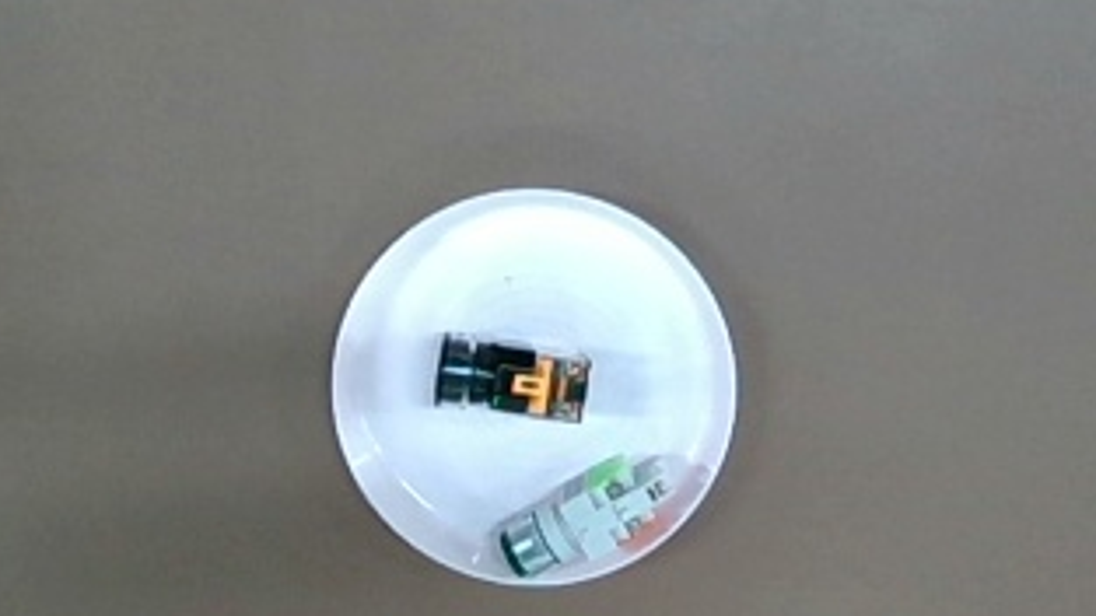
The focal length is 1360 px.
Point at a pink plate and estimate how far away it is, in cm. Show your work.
Pixel: (421, 456)
Opposite edges: (330, 388), (737, 388)
Span in the image = 737 - 330 = 407 px
Real span ~ 18.6 cm
Distance = focal length * real span / span in the image = 1360 * 18.6 / 407 = 62.2 cm
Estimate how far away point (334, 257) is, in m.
0.631
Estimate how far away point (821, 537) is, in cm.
65.1
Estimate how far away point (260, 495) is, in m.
0.642
